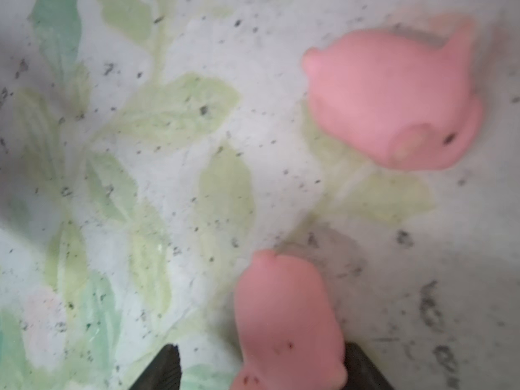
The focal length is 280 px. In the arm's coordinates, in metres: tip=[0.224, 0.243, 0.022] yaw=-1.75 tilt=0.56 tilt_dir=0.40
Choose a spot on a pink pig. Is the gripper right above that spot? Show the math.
Pink pig: at (285, 338)
Where the gripper would land: (256, 360)
Error right in the image ≈ 0.012 m
Error up in the image ≈ 0.013 m
Image right, in the arm's axes = (cos(yaw), sin(yaw)) = (cos(-1.75), sin(-1.75)) = (-0.178, -0.984)
Image up, in the arm's axes = (-sin(yaw), cos(yaw)) = (0.984, -0.178)
Move = error right × image right + error up × image up = 0.012 × (-0.178, -0.984) + 0.013 × (0.984, -0.178) = (0.011, -0.014) m
Goal = tip + move = (0.224, 0.243) + (0.011, -0.014) = (0.235, 0.229) m
Length of the move = √(0.011² + (-0.014)²) = 0.018 m
Lined up (within 0.02 m)? 0.018 < 0.02, so yes
